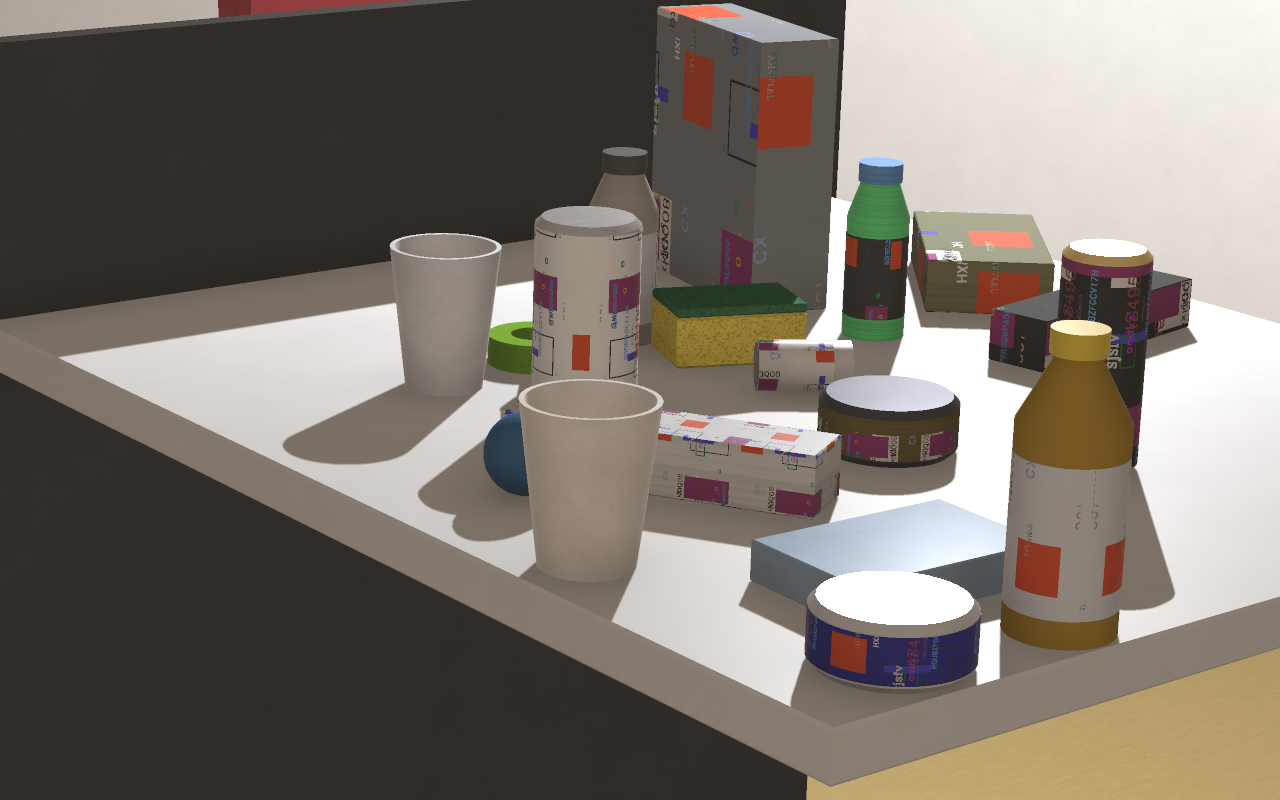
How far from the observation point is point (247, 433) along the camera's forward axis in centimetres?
182.6

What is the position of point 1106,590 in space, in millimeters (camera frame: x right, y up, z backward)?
(233, -95, -1516)

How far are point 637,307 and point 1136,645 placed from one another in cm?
45.8

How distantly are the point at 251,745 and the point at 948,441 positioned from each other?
2.317 ft

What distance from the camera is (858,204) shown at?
80.94 inches

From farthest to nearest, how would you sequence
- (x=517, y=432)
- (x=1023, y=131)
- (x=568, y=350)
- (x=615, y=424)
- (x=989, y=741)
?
(x=1023, y=131) > (x=989, y=741) > (x=568, y=350) > (x=517, y=432) > (x=615, y=424)

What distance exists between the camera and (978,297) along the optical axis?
84.62 inches

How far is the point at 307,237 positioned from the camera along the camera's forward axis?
2.198 metres

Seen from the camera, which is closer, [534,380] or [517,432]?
[517,432]

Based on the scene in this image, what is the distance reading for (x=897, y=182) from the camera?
205.1 centimetres

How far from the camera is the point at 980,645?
152.1cm

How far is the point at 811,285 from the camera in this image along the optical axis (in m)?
2.143

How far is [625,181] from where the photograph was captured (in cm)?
201.5

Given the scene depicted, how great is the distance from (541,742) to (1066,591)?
39.75 inches

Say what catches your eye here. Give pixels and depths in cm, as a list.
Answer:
- can (586,295): 184.7 cm
- cup (589,474): 156.8 cm

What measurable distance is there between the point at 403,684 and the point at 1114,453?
0.974m

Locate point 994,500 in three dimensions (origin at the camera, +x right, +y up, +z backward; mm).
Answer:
(204, -58, -1746)

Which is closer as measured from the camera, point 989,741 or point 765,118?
point 765,118
